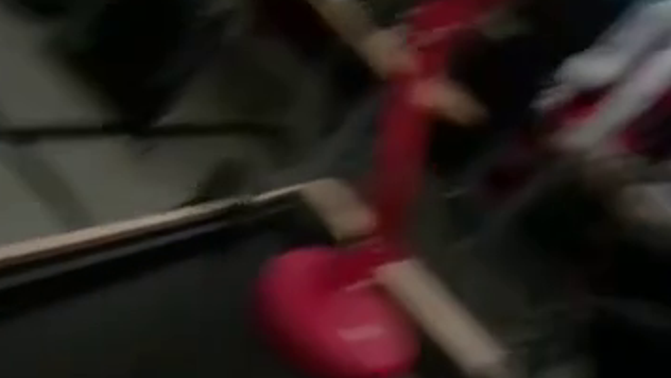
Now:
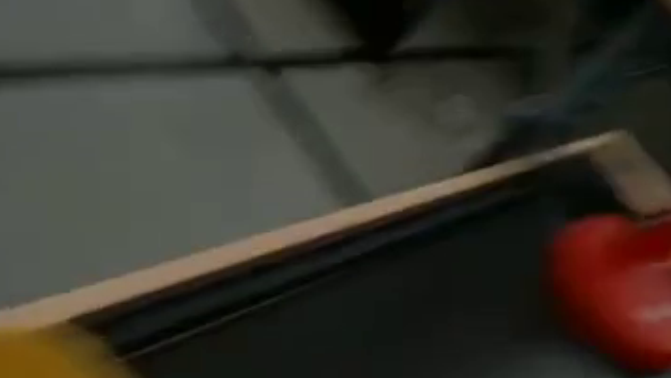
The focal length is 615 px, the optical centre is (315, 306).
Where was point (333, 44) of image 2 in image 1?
[87, 116]
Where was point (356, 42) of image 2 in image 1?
[113, 115]
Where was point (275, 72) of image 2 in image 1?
[25, 142]
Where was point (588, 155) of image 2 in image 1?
[299, 196]
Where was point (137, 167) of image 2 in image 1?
out of view
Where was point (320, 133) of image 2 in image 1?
[77, 203]
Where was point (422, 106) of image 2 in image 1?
[186, 177]
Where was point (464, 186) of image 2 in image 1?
[161, 219]
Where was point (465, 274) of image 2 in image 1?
[163, 305]
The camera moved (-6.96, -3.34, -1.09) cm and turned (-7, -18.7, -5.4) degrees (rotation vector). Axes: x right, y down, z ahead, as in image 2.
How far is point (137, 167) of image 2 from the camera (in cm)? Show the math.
Match in image 1: out of view, so can't triangulate
Depth ≈ 147.6 cm
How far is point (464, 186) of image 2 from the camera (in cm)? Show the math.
Match in image 1: (161, 219)
Lens distortion: small
Corrected for the turn = (161, 219) rotated by (7, 18.7, 5.4) degrees = (376, 139)
Shift in x = 376 - 464 = -88 px
Pixels from centre = 376 - 315 = 61 px
Depth = (focal length × move right - pixels from centre × move ahead) / shift = (615 × (-6.96) - 61 × (-1.09)) / (-88) = (-4280.4 - (-66.49)) / (-88) = -4213.91 / (-88) = 47.9 cm
